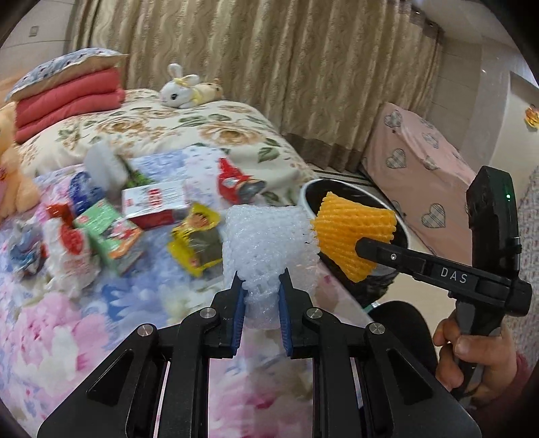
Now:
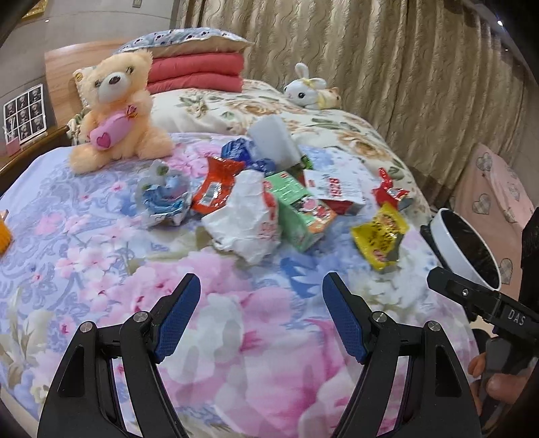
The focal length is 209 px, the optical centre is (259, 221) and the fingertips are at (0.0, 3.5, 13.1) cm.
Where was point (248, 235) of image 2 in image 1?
[60, 275]
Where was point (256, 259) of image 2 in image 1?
[75, 293]
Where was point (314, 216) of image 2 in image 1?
[120, 239]
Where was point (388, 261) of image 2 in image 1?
[202, 265]
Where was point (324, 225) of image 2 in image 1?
[127, 247]
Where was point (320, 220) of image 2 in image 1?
[126, 242]
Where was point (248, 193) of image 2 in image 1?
[50, 240]
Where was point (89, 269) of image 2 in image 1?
out of view
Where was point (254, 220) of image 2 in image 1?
[58, 262]
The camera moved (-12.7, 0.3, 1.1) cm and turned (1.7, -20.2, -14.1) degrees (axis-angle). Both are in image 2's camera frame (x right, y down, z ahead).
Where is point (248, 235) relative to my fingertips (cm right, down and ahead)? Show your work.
Same point in image 1: (60, 275)
Lens distortion: too large to triangulate
Estimated depth ~ 15.9 cm
Right of the camera = (x - centre x) * depth / focal length = (248 - 259) * 15.9 / 209 = -0.8 cm
Down from the camera = (y - centre y) * depth / focal length = (235 - 221) * 15.9 / 209 = 1.1 cm
Offset = (right, down, depth) - fingertips = (-0.8, 1.1, 15.9) - (0.0, 3.5, 13.1) = (-0.8, -2.4, 2.8) cm
Between the fingers? no
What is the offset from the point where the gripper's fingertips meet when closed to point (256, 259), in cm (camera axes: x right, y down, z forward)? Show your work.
Same point in image 1: (75, 293)
Lens distortion: too large to triangulate
Estimated depth ~ 17.0 cm
Right of the camera = (x - centre x) * depth / focal length = (256 - 259) * 17.0 / 209 = -0.2 cm
Down from the camera = (y - centre y) * depth / focal length = (259 - 221) * 17.0 / 209 = 3.1 cm
Offset = (right, down, depth) - fingertips = (-0.2, 3.1, 17.0) - (0.0, 3.5, 13.1) = (-0.2, -0.4, 3.9) cm
Between the fingers? no
